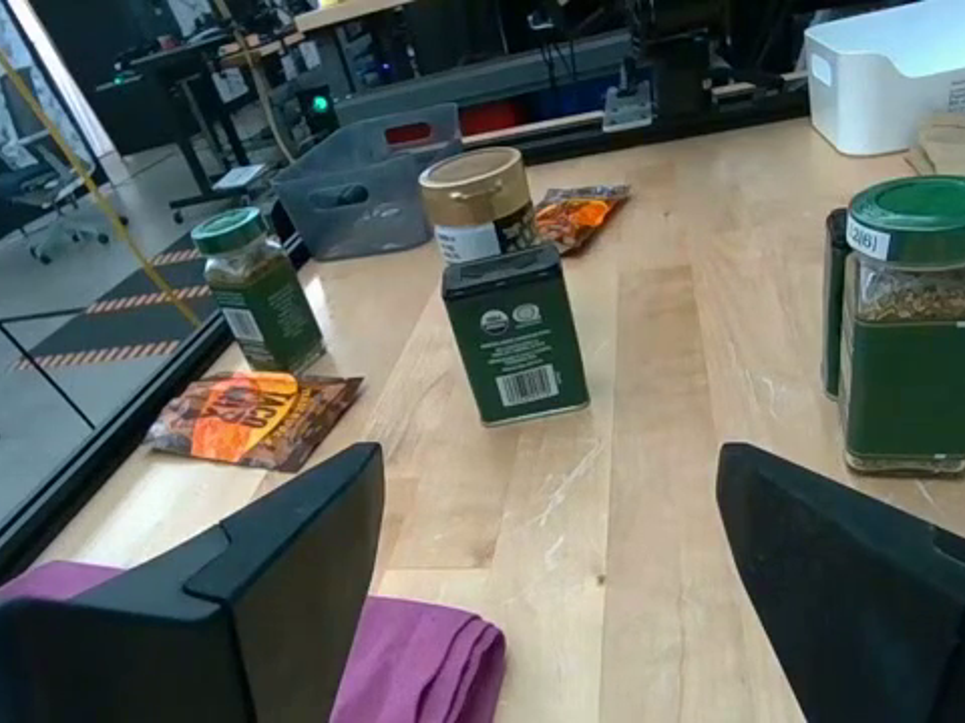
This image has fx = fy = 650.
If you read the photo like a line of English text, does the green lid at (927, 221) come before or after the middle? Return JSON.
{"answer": "after"}
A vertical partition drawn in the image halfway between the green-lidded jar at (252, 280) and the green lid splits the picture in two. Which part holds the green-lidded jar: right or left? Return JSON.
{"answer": "left"}
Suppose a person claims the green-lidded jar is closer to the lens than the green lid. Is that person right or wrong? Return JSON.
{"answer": "wrong"}
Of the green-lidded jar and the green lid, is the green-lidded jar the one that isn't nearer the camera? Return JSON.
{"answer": "yes"}
